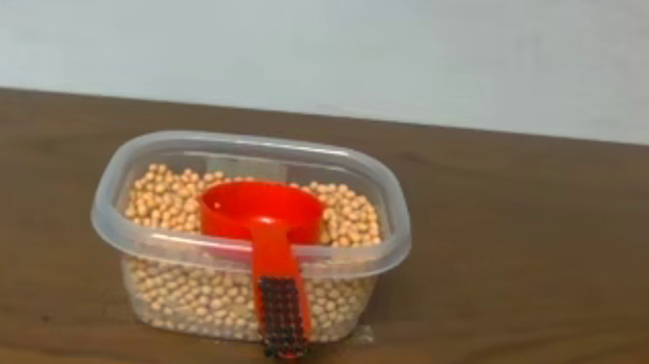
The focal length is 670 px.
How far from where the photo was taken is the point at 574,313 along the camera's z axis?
413 millimetres

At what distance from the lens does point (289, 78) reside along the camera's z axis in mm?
612

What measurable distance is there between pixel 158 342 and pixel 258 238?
0.090 metres

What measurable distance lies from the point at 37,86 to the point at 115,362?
35.8 centimetres

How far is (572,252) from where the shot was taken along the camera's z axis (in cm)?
47.8

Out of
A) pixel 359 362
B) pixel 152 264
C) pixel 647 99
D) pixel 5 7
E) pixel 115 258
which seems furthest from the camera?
pixel 647 99

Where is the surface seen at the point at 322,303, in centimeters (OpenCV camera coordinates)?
(-0.1, 6.1, 32.9)

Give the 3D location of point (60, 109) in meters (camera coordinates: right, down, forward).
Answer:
(-0.227, -0.062, 0.563)

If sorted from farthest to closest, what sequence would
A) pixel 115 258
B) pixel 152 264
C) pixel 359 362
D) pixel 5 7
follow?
pixel 5 7
pixel 115 258
pixel 359 362
pixel 152 264

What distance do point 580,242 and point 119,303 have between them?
32.9 cm

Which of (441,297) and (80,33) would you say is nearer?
(441,297)

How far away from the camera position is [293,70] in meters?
0.608

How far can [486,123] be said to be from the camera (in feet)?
2.143

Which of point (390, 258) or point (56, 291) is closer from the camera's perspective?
point (390, 258)

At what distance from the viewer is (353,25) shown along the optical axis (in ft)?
1.947

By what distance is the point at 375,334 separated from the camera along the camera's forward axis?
37.0cm

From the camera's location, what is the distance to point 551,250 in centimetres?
47.7

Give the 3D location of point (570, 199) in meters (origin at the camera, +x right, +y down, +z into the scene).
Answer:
(0.199, 0.015, 0.549)

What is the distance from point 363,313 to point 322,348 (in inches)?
1.60

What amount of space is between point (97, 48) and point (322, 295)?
368mm

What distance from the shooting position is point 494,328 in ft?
1.278

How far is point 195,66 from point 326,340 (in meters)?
0.331

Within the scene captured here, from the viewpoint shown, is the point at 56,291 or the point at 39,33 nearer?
the point at 56,291
